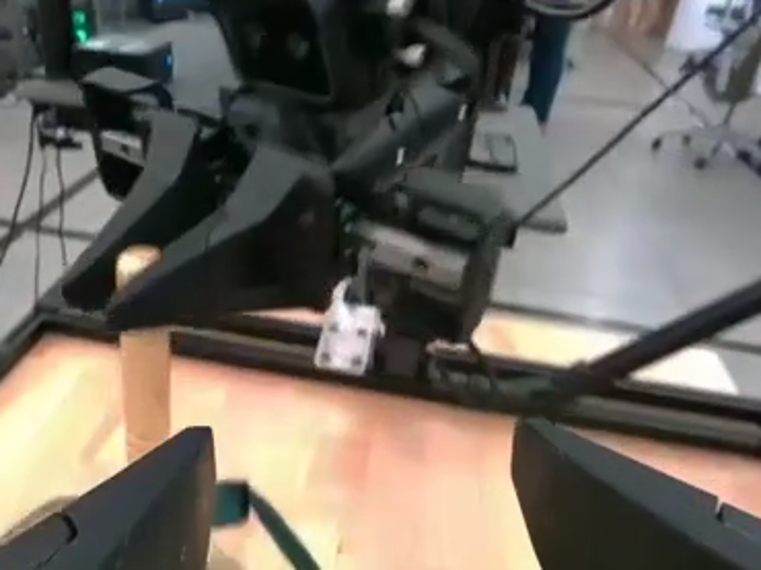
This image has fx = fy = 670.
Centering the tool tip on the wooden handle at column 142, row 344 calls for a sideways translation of 5.8 cm left.
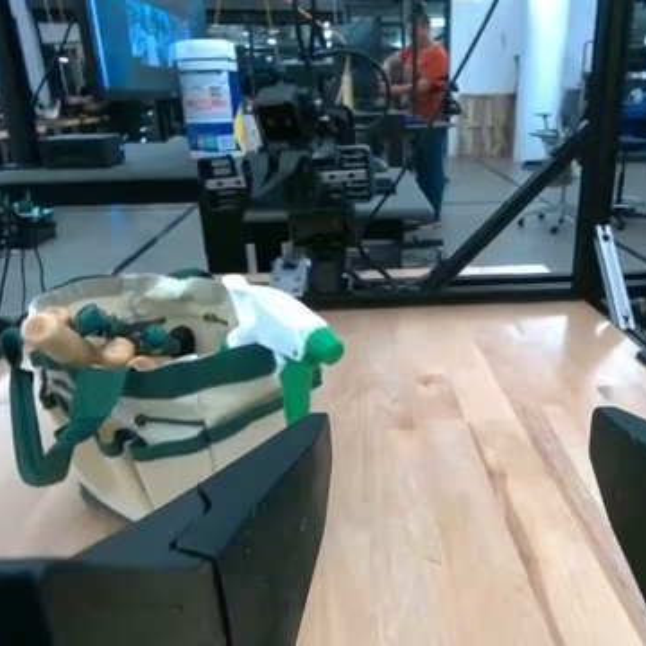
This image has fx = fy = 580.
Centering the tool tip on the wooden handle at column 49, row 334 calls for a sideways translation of 18.6 cm left.
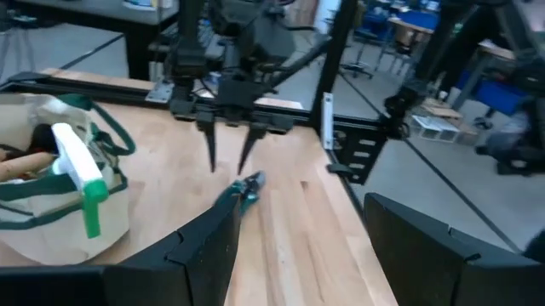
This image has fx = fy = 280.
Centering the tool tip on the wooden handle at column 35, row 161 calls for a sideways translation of 26.0 cm left.
